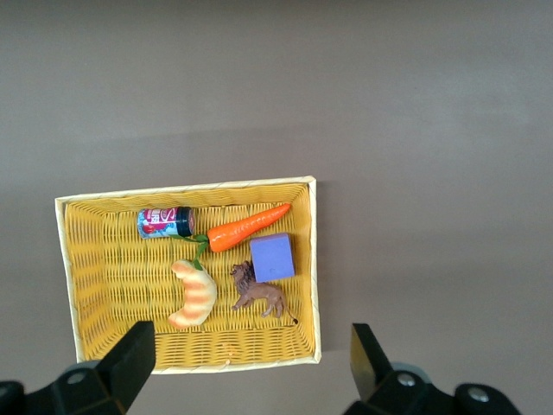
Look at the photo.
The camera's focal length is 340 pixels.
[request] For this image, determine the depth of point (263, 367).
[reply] 51.6 centimetres
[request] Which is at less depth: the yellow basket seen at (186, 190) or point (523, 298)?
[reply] the yellow basket seen at (186, 190)
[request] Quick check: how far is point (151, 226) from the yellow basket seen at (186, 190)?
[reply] 8.2 centimetres
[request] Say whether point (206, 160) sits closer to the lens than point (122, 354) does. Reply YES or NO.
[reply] NO
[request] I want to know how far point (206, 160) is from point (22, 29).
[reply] 35.9 centimetres
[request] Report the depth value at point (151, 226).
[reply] 51.2 centimetres
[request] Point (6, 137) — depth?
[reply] 55.2 centimetres
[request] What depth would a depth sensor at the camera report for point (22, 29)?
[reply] 53.5 centimetres
